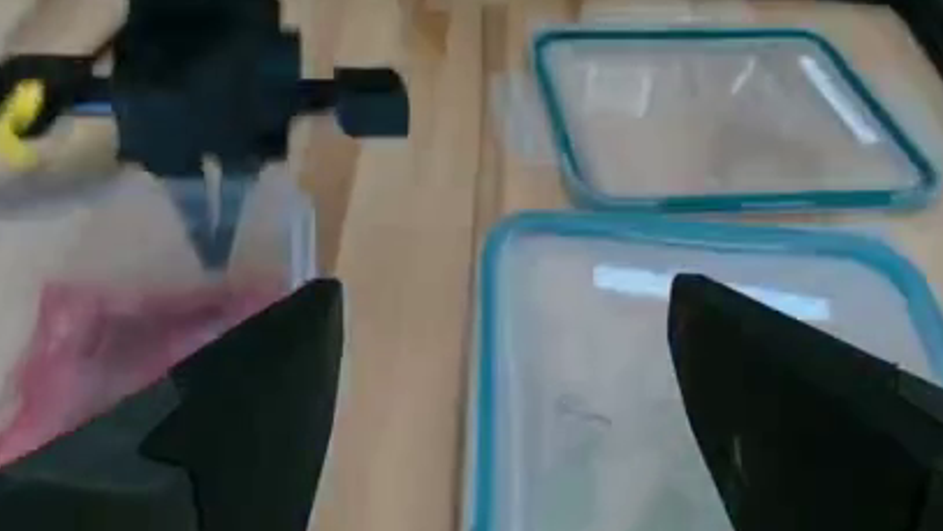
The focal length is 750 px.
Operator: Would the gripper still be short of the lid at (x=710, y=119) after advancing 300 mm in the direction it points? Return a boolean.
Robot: true
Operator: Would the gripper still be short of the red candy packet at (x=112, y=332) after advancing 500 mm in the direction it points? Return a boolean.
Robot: false
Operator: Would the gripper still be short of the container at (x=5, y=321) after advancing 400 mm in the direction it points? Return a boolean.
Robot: false
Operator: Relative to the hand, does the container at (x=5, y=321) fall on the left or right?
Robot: left
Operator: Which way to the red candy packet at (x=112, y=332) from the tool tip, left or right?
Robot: left
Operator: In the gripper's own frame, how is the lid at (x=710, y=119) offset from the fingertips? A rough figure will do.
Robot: right by 17 cm / down by 8 cm / forward by 38 cm
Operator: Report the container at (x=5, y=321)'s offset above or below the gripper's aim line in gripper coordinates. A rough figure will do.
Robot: down by 13 cm
